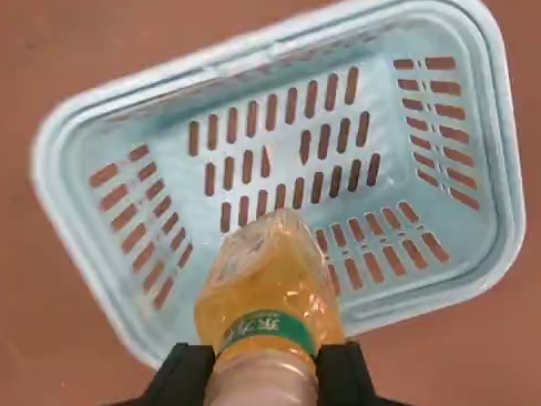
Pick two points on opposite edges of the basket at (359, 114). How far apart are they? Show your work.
Actual span ≈ 32.2 cm
Edges: (72, 256), (511, 115)
Span in pixels = sqrt((511 - 72)^2 + (256 - 115)^2) = 461 px
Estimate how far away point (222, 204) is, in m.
0.48
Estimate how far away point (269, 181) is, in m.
0.48
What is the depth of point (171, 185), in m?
0.47
